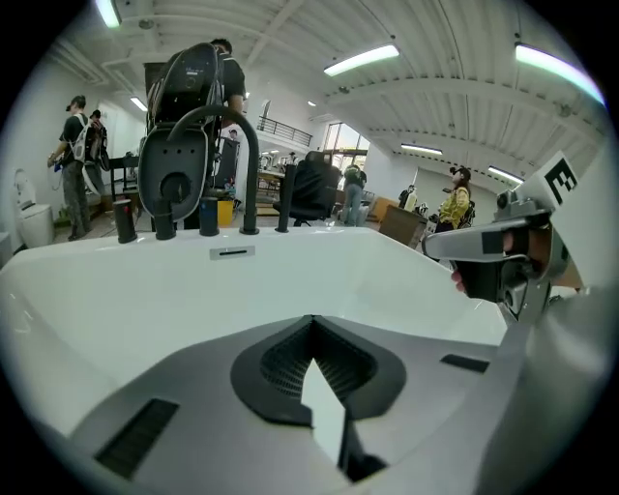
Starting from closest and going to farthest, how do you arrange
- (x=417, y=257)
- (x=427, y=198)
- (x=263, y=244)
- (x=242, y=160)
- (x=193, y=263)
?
(x=193, y=263) < (x=263, y=244) < (x=417, y=257) < (x=242, y=160) < (x=427, y=198)

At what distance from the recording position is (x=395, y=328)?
0.598 meters

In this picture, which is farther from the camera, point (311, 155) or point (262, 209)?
point (262, 209)

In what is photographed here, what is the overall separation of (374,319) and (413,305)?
0.206 meters

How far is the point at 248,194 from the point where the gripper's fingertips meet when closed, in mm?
316

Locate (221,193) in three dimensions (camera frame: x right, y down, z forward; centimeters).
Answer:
(-146.8, -87.2, 215.7)

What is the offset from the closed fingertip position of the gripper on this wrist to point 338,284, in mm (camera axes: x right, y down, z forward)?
(130, 131, 559)

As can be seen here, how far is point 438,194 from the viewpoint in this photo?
377.9 centimetres

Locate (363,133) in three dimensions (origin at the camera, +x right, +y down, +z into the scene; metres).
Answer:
(1.495, -3.145, 3.372)

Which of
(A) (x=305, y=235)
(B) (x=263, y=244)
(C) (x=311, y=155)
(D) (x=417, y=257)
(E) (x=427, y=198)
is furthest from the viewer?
(E) (x=427, y=198)

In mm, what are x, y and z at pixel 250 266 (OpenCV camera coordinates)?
(-155, 54, 367)

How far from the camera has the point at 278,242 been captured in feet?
1.316

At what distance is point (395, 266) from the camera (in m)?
0.648

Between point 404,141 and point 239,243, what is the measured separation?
15.872 feet

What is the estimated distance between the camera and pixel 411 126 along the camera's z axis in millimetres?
2427

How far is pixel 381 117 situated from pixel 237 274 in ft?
13.949

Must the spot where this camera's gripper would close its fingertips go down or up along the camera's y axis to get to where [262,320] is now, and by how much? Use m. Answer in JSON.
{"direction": "down", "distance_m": 0.196}

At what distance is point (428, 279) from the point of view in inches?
21.02

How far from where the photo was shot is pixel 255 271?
38.0 cm

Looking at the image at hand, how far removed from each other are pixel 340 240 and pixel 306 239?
176mm

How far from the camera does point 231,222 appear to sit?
6.050 ft

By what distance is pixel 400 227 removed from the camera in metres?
1.677

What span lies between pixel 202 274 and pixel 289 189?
0.998 ft

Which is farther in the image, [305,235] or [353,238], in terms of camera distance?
[353,238]

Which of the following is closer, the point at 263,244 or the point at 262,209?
the point at 263,244

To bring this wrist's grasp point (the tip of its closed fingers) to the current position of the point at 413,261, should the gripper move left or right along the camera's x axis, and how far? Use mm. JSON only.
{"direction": "right", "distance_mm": 469}

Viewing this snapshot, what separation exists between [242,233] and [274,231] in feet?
0.303
